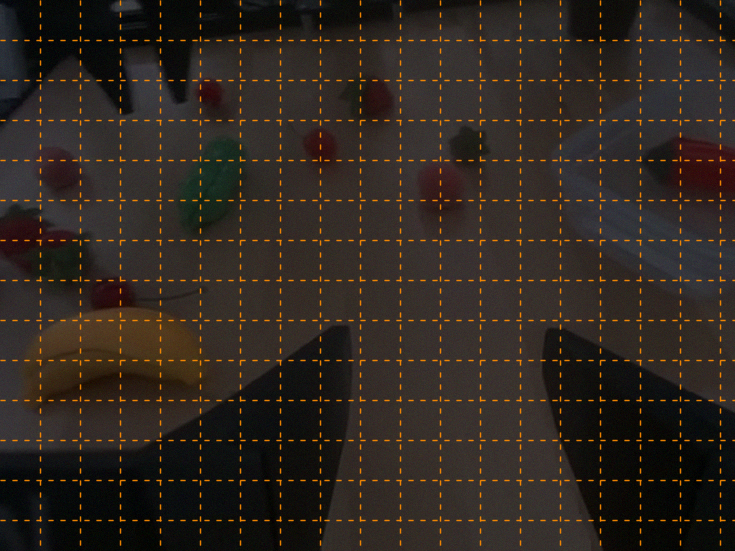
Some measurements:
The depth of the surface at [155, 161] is 0.43 m.
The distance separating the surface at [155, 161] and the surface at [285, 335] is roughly 0.24 m.
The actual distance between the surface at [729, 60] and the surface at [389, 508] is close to 0.50 m.
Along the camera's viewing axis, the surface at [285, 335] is 0.28 m out.
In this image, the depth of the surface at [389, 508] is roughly 0.21 m.
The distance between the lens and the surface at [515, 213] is 0.32 m.
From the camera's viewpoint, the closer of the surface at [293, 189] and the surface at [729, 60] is the surface at [293, 189].
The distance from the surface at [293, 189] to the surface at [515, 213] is 0.16 m.
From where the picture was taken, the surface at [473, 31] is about 0.54 m away.
